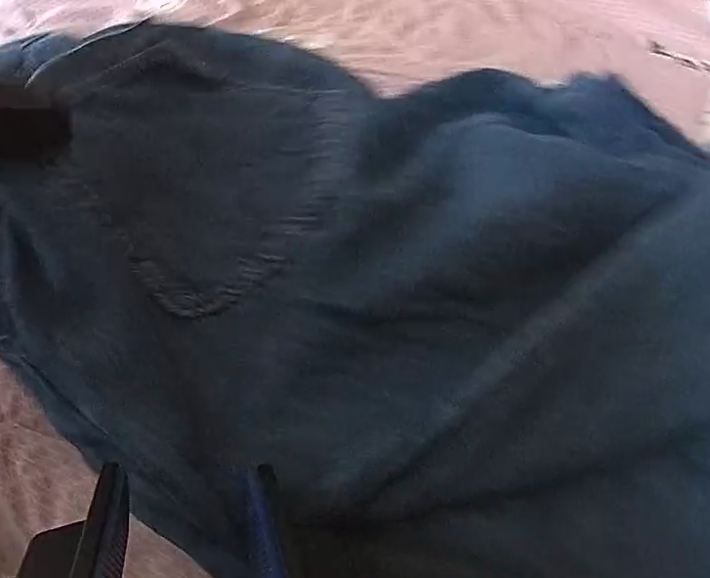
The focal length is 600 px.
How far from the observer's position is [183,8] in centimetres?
38.5

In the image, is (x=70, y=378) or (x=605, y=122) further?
(x=605, y=122)

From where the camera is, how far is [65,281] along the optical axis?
0.150 m

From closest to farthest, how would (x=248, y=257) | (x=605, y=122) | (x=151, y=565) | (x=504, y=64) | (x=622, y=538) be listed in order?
(x=622, y=538) → (x=151, y=565) → (x=248, y=257) → (x=605, y=122) → (x=504, y=64)

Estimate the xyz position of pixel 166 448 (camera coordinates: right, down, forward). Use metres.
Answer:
(-0.042, 0.037, 0.129)

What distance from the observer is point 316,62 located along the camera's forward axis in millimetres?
218

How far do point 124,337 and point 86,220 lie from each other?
43mm

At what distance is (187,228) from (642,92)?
25.5cm

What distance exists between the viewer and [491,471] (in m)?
0.123

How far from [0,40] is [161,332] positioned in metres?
0.378

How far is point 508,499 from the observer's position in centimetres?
11.9

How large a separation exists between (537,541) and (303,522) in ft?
0.163

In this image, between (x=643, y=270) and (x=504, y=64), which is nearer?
(x=643, y=270)

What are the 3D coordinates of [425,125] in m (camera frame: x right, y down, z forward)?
(0.025, -0.054, 0.196)

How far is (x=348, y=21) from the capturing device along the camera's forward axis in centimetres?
36.1

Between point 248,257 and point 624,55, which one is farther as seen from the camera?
point 624,55

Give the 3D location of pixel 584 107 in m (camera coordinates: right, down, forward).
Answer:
(0.083, -0.063, 0.193)

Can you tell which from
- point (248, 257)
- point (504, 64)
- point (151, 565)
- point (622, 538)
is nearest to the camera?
point (622, 538)

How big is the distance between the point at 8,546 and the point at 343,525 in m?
0.121

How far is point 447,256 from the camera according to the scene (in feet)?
0.508

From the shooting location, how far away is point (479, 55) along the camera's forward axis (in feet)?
1.039

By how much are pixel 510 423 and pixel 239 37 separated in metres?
0.182

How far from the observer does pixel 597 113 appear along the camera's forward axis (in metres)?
0.190
